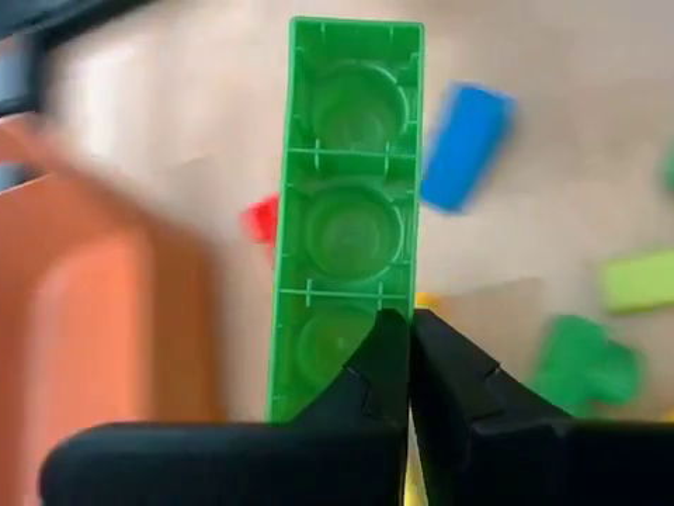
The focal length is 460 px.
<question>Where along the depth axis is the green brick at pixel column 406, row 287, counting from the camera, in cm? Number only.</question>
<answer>10.9</answer>
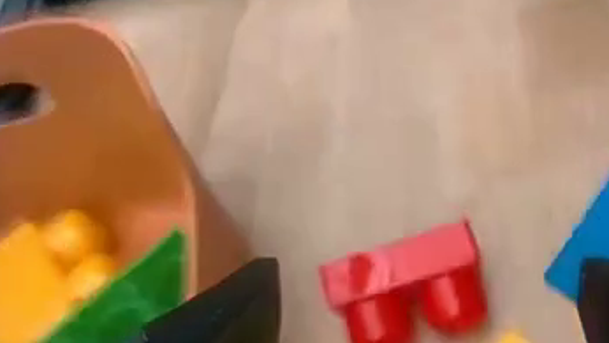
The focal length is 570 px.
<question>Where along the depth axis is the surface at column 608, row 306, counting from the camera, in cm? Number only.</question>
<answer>8.8</answer>
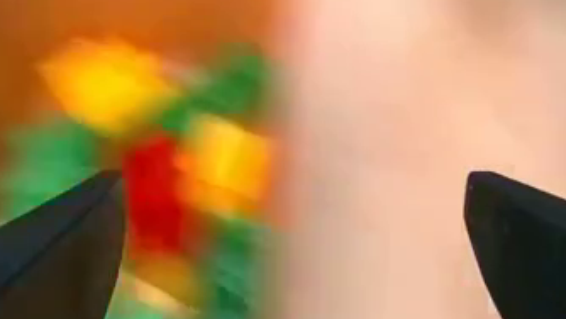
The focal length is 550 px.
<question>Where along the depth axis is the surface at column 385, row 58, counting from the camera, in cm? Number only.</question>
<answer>37.4</answer>
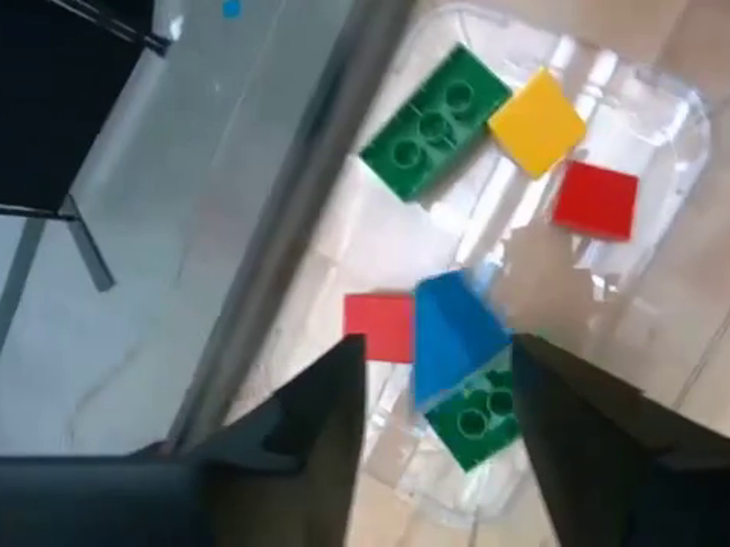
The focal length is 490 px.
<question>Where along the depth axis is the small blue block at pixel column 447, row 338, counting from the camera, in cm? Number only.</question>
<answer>20.5</answer>
